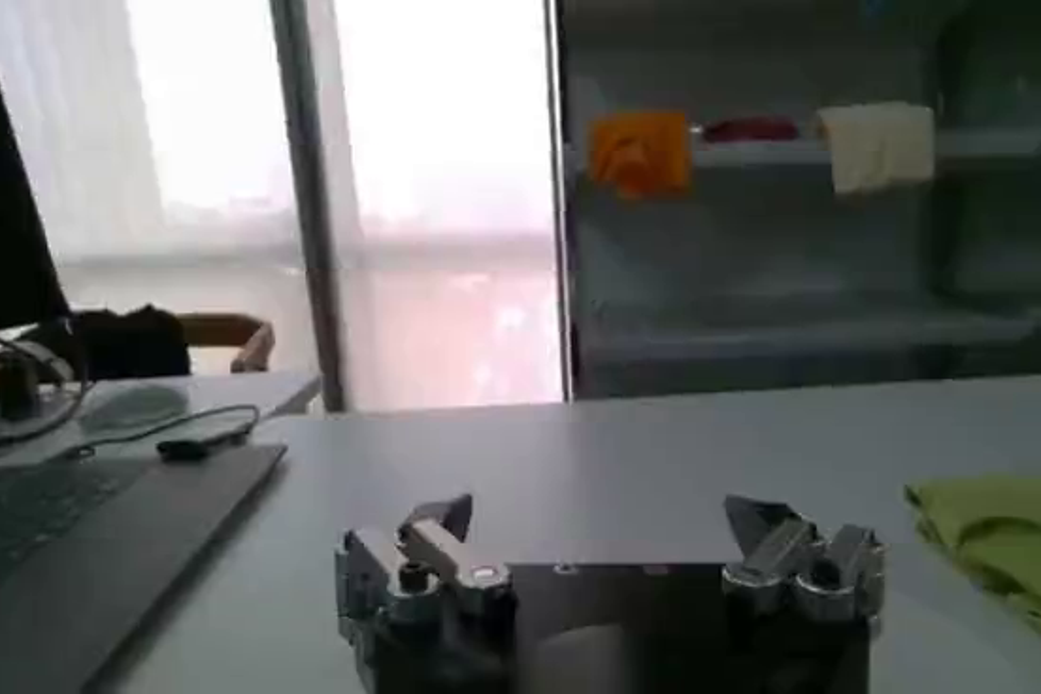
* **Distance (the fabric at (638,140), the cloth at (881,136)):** 45.0 cm
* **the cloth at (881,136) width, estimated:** 19.8 cm
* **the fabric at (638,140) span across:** 18.4 cm
